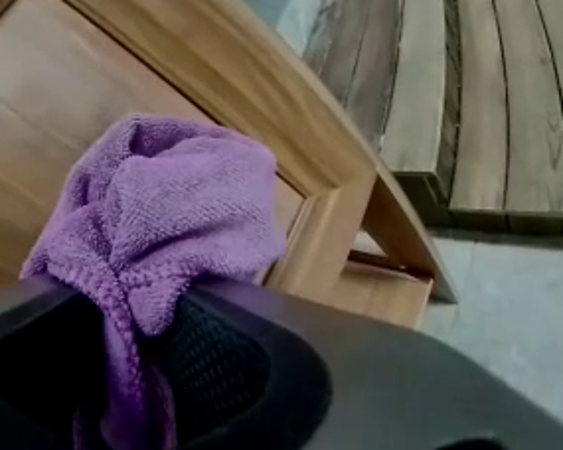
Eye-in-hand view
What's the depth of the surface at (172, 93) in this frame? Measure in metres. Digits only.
0.113
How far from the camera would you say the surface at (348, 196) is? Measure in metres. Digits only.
0.201
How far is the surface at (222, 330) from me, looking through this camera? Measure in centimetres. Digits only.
7.7
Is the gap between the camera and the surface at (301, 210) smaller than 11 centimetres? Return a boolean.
False
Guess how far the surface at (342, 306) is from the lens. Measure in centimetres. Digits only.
47.1
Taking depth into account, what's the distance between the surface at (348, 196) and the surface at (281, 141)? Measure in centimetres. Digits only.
6.6
